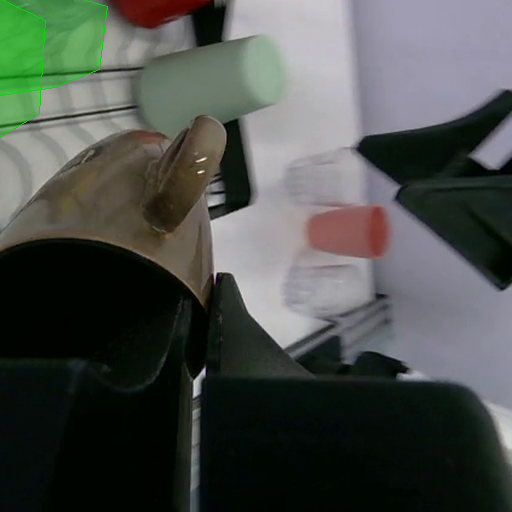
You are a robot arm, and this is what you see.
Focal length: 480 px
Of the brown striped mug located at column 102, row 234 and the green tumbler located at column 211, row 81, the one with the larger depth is the green tumbler.
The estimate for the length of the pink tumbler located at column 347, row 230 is 0.121 m.
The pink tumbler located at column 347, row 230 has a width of 0.069 m.
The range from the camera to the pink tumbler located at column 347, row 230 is 0.665 m.
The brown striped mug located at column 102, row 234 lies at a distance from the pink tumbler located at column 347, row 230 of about 0.588 m.
